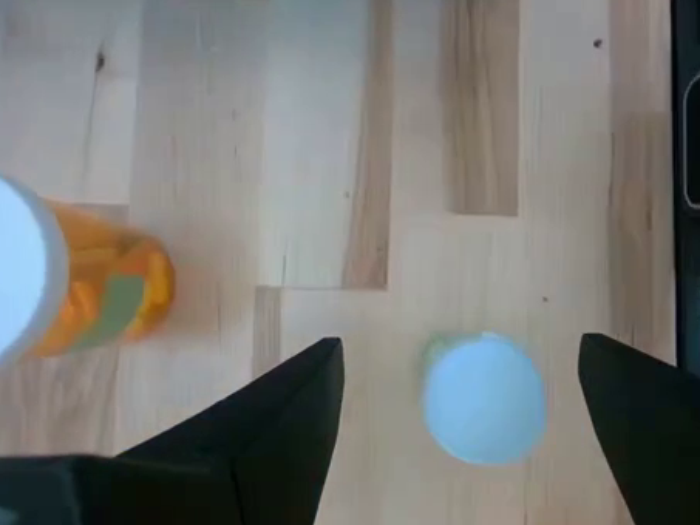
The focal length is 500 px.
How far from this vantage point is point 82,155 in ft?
0.60

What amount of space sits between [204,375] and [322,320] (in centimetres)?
4.3

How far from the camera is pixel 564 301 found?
16.2 centimetres

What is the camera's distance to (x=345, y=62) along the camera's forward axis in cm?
17.7

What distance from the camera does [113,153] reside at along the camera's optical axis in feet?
0.59

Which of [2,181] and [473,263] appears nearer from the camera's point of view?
[2,181]

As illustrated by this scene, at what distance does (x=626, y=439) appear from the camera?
3.14 inches

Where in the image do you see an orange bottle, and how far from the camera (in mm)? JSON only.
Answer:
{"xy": [84, 289], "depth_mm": 122}

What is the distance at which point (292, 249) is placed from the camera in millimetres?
173

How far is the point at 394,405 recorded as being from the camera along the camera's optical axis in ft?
0.54

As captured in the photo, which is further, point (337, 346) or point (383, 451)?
point (383, 451)

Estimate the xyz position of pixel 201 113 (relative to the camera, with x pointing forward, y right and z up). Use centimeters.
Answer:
(18.0, -5.0, 5.1)

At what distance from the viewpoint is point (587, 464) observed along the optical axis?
156 mm

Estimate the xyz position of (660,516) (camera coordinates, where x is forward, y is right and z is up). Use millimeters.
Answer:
(70, 48, -39)

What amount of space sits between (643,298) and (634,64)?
8.4 cm

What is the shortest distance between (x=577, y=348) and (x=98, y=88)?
0.19 meters

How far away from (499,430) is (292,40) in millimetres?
146

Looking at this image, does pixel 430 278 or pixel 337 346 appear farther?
pixel 430 278
